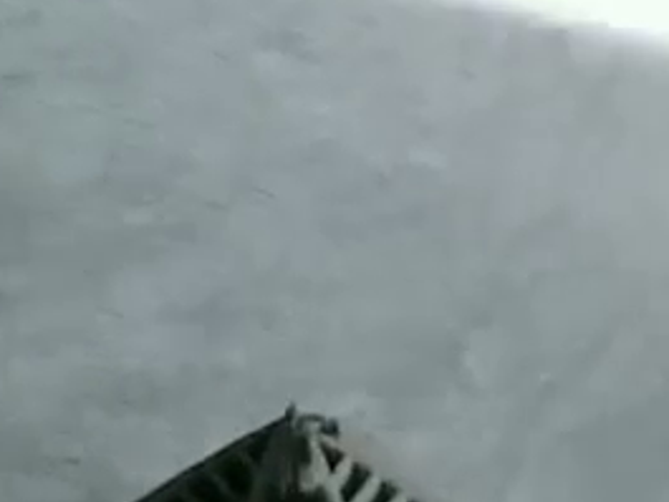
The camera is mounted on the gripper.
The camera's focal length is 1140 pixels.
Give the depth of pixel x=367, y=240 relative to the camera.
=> It's roughly 11.9 in from the lens.
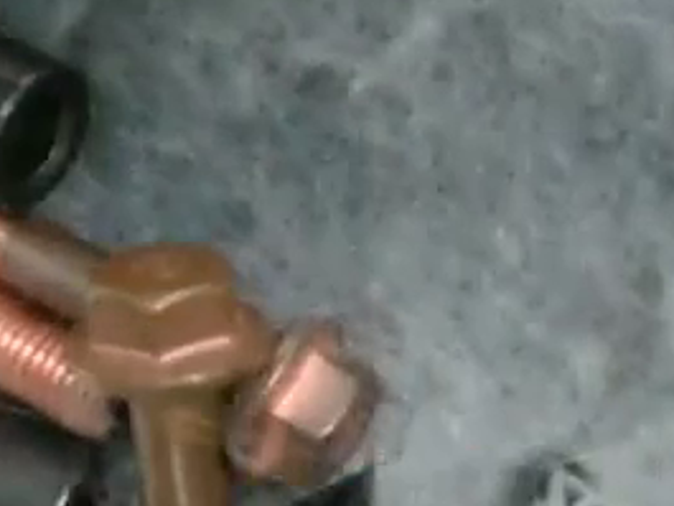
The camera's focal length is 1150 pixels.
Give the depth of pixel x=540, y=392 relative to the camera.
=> It's roughly 4.7 in from the lens.
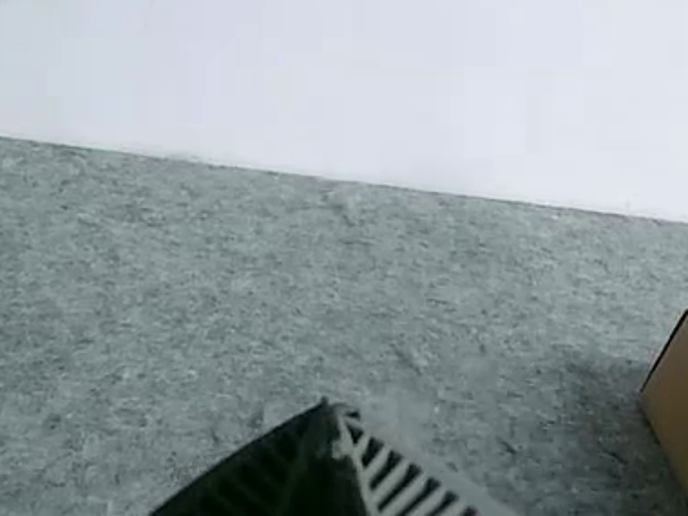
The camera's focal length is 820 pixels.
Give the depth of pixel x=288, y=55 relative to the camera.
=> It's roughly 16.8 in from the lens.
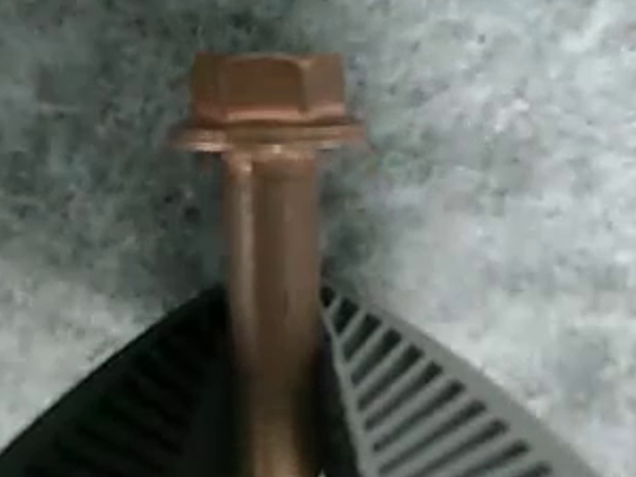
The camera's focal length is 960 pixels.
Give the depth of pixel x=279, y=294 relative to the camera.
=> It's roughly 4.0 in from the lens.
